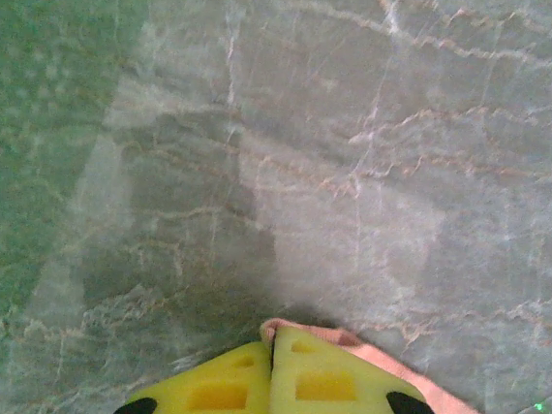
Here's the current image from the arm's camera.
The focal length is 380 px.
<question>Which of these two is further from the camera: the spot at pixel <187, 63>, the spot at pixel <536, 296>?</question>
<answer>the spot at pixel <536, 296></answer>
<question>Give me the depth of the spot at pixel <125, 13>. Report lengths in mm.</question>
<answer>90 mm</answer>
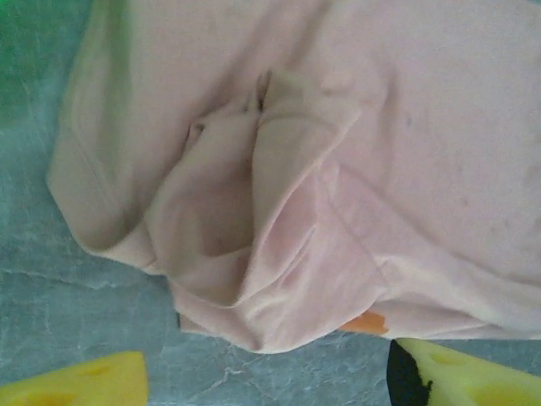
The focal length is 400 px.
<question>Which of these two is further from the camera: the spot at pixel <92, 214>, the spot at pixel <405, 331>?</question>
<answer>the spot at pixel <405, 331></answer>
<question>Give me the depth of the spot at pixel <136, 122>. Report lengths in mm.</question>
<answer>208 mm</answer>
